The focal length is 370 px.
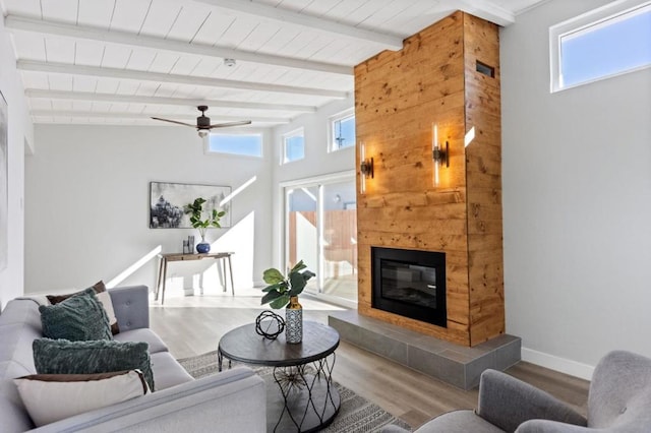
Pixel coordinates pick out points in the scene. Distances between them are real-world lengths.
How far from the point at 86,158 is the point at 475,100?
18.6 ft

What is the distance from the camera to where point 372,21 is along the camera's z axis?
3.37 meters

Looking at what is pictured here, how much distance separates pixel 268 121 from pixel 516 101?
433 cm

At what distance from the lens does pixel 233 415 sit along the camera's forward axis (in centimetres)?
131

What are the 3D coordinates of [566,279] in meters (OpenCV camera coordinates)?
(2.01, 0.52, 3.11)

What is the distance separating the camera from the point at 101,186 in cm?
593

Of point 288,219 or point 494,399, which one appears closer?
point 494,399

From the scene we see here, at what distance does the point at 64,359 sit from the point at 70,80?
3.79m

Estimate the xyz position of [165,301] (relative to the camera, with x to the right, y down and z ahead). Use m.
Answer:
(-2.62, 1.39, 6.09)

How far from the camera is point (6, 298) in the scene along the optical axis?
2814mm

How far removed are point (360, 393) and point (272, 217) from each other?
16.5ft

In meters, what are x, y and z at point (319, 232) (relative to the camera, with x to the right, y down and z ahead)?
(-0.09, 0.26, 6.17)

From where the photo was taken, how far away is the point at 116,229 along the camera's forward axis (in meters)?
6.02

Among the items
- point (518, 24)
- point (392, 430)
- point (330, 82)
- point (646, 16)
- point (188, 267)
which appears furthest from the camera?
point (188, 267)

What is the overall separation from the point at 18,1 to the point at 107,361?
9.13 ft

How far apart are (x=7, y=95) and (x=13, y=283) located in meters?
1.56

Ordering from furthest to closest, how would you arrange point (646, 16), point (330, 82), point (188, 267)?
point (188, 267)
point (330, 82)
point (646, 16)

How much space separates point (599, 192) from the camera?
9.51 feet

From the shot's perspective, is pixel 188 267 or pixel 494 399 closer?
pixel 494 399

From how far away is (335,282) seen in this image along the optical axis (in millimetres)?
5902

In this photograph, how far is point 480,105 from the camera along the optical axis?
11.1 feet

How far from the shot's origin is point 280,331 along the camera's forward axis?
2.60 metres

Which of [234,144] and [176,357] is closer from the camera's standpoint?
[176,357]
